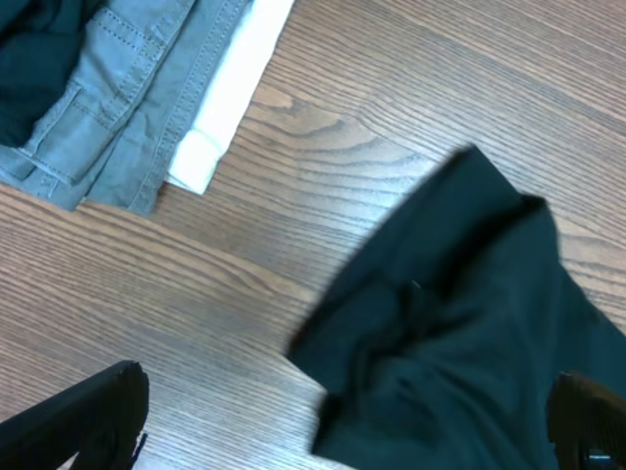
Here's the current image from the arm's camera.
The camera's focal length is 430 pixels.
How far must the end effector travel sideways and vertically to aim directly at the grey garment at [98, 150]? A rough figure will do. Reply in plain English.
It needs 14 centimeters to the left and 1 centimeter up.
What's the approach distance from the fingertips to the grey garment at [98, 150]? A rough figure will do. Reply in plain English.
17 centimeters.
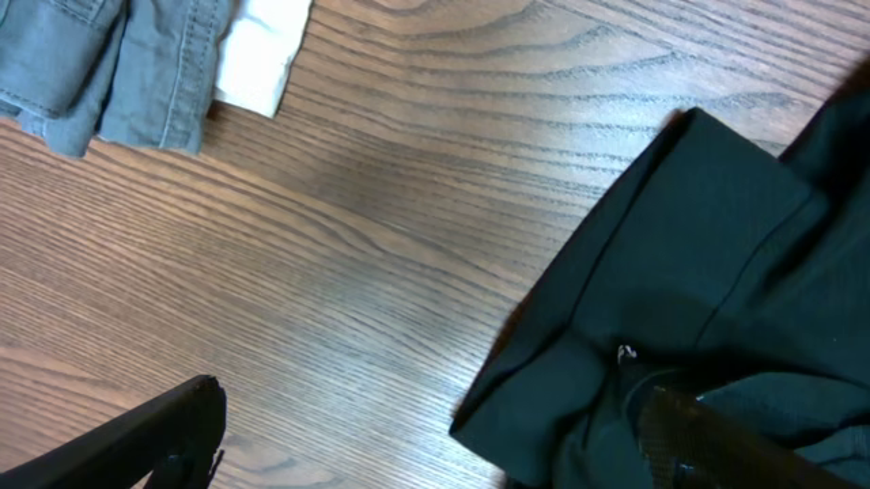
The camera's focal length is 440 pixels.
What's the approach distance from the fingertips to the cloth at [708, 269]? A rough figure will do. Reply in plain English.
11 centimeters.
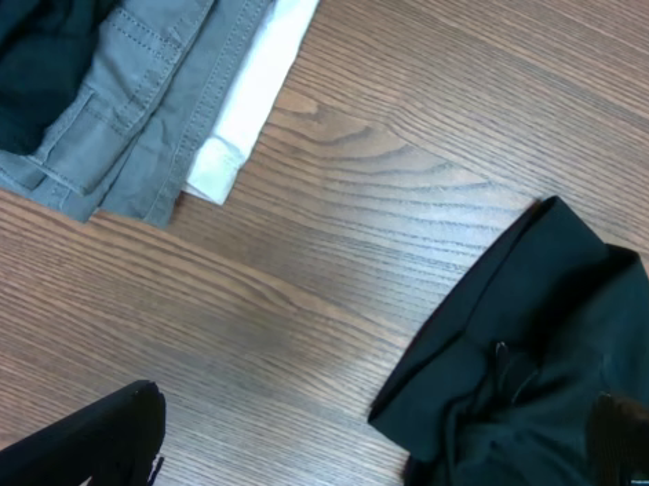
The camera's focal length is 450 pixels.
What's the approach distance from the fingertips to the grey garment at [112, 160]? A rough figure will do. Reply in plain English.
17 centimeters.
